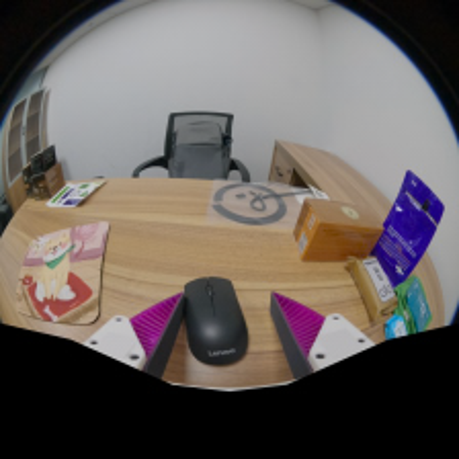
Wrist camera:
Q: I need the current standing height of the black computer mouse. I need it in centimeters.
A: 4.6 cm
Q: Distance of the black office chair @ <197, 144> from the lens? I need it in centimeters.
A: 92.0 cm
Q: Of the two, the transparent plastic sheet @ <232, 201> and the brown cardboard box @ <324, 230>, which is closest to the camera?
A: the brown cardboard box
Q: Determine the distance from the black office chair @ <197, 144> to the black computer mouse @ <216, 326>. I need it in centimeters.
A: 97.7 cm
